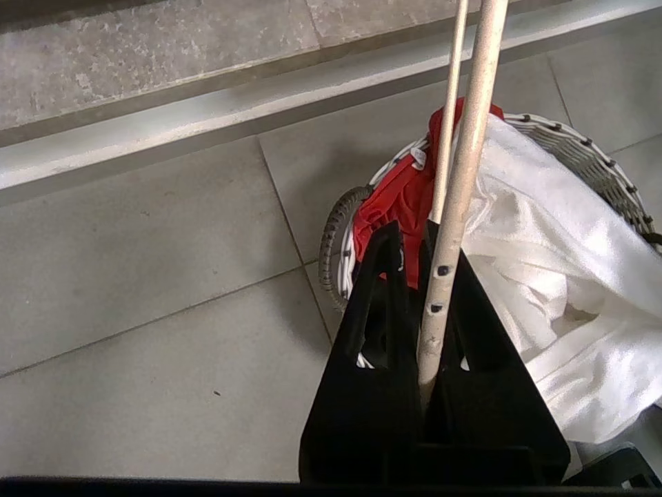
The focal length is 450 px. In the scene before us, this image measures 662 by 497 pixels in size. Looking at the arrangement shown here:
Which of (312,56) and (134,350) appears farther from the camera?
(134,350)

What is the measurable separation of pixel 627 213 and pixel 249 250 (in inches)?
22.57

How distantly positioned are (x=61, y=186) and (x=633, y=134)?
108.8cm

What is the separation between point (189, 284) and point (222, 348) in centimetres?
12.2

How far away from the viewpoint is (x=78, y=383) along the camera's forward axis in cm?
74.9

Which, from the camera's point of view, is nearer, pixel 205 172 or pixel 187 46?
pixel 187 46

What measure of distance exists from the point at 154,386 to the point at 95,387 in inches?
3.53

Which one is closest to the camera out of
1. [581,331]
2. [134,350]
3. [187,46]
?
[581,331]

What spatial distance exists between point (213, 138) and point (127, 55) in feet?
0.860

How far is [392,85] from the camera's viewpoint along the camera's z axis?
31.21 inches

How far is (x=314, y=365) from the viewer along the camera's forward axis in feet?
2.626

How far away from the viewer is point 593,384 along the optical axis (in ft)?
1.279

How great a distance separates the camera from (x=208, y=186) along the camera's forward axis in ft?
2.577

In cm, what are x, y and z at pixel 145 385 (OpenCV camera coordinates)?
(-30.4, 22.6, 76.1)

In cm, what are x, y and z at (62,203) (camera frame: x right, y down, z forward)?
(-42.7, -7.2, 75.2)

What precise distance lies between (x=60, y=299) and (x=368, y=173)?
0.552m

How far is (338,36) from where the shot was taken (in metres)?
0.535

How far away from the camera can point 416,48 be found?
690 millimetres

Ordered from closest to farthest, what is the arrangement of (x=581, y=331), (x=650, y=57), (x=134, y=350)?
(x=581, y=331)
(x=134, y=350)
(x=650, y=57)

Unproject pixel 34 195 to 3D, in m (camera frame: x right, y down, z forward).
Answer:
(-0.460, -0.082, 0.737)

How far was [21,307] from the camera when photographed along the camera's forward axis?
74.0cm

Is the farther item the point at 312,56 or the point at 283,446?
the point at 283,446

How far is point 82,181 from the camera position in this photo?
0.740 m
